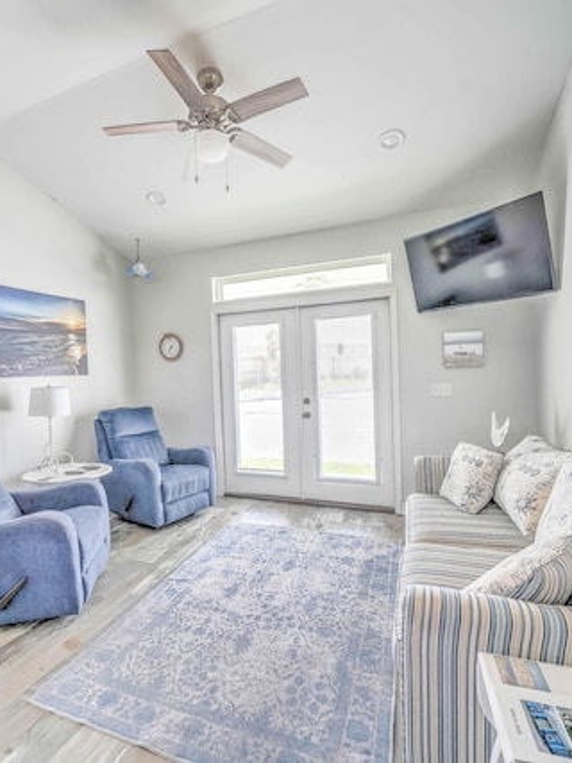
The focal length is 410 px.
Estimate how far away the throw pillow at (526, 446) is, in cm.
253.1
